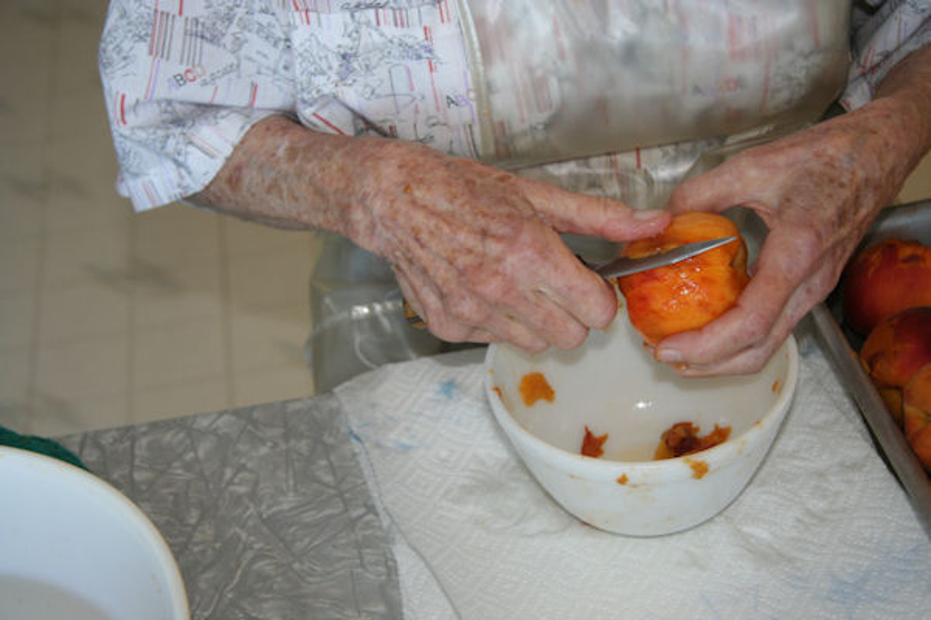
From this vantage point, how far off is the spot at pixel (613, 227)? 65.1 centimeters
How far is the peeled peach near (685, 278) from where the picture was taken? 64.8 centimeters
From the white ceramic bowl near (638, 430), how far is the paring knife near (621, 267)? 12.3 centimeters
